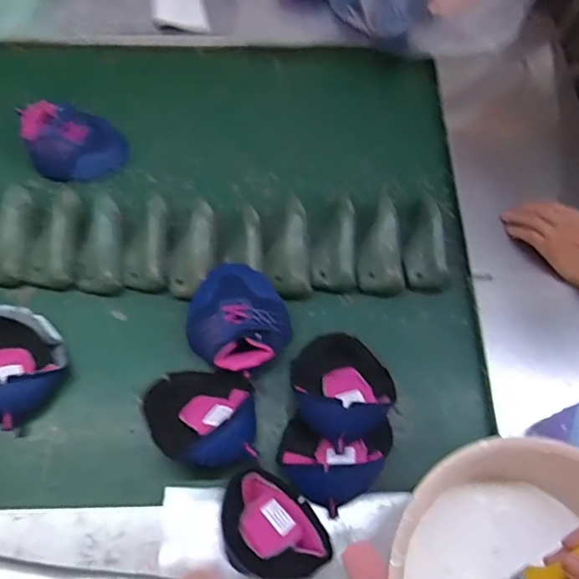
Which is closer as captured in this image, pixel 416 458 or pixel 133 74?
pixel 416 458

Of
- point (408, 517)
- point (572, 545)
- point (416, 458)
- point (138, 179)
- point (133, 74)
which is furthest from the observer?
point (133, 74)

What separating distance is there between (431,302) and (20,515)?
24.12 inches

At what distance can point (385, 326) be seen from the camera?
0.792 m

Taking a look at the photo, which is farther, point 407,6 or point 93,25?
point 93,25

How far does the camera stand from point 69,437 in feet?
2.299

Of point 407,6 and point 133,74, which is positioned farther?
point 133,74

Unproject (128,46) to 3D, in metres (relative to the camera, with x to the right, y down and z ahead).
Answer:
(-0.303, -0.458, 1.018)

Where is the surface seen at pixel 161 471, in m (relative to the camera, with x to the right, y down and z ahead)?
(-0.162, 0.231, 0.688)

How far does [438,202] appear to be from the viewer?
0.876 meters

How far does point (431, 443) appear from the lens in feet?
2.423

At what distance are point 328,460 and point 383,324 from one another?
225mm

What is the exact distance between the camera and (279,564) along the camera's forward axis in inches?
22.21

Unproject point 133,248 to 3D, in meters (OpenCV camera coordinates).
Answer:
(-0.234, -0.061, 0.810)

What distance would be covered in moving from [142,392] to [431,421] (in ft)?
1.293

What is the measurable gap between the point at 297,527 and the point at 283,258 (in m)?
0.376

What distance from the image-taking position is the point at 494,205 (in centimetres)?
84.9

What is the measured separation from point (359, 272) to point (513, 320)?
240 mm

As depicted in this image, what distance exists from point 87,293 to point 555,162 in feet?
2.547

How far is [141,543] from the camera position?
64.5 centimetres

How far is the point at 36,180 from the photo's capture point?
0.884m

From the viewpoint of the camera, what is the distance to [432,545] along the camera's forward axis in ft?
2.082

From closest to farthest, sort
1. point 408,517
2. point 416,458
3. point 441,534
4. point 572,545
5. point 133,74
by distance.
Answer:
point 572,545 → point 408,517 → point 441,534 → point 416,458 → point 133,74
